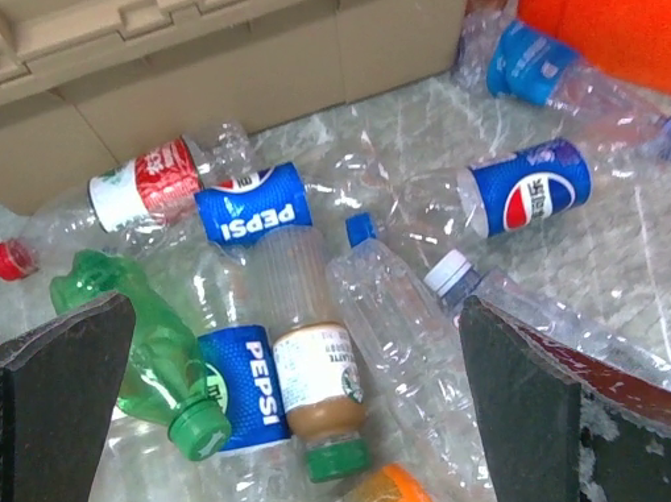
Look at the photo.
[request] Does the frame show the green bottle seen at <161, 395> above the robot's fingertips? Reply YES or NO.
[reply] NO
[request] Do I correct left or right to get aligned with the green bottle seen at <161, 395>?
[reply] left
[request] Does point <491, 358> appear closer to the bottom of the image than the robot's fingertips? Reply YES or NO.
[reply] YES
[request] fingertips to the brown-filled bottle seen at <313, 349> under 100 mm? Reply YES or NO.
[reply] NO
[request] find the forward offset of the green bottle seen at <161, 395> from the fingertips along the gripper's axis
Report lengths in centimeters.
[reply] around 5.1 cm
